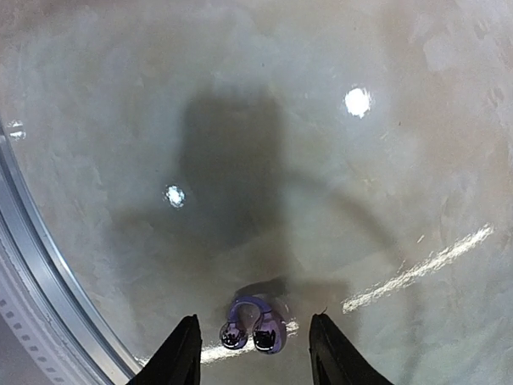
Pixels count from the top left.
What's the spacing between the jaw tips and the earbud at column 270, row 327? approximately 1.1 centimeters
